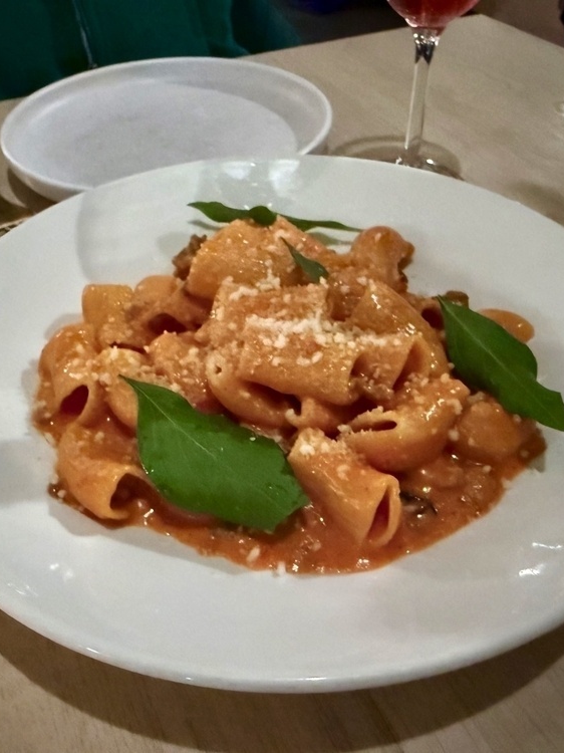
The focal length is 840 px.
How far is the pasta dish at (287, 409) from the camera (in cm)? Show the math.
Edge pixels: (33, 419), (534, 422)
Actual size ≈ 16.8 cm
Size in the image = sqrt((534 - 33)^2 + (422 - 419)^2) = 501 px
Distance from the camera = focal length * actual size / size in the image = 840 * 16.8 / 501 = 28.2 cm
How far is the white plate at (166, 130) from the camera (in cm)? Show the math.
Edge pixels: (1, 151), (320, 90)
Actual size ≈ 18.2 cm
Size in the image = sqrt((320 - 1)^2 + (151 - 90)^2) = 325 px
Distance from the camera = focal length * actual size / size in the image = 840 * 18.2 / 325 = 47.0 cm
